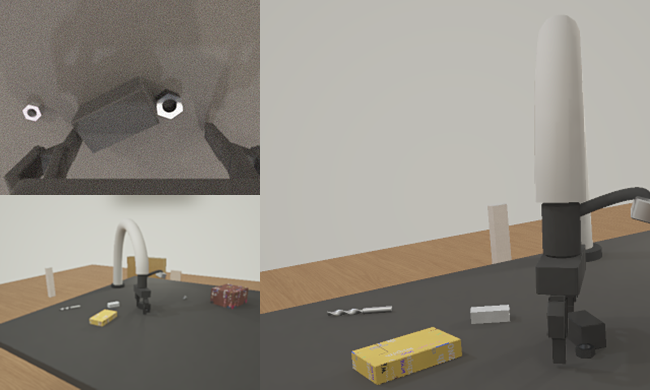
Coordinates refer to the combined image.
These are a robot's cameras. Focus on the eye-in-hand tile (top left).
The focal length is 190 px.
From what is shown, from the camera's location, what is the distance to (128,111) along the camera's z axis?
5.28 inches

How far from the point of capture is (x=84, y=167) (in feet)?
0.630

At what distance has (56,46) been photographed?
0.146 meters

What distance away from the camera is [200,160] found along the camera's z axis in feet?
0.621

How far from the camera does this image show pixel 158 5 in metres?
0.134

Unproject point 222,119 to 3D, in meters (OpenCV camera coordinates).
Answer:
(0.081, 0.019, 0.172)

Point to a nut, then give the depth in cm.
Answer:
(171, 108), 16.2 cm

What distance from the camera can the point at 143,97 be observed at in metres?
0.130

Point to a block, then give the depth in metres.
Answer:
(115, 115), 0.135 metres

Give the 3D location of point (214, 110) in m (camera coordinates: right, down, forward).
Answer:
(0.073, 0.011, 0.168)

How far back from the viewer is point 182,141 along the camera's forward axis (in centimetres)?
18.1

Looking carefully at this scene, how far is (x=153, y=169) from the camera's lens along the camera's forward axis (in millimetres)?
193
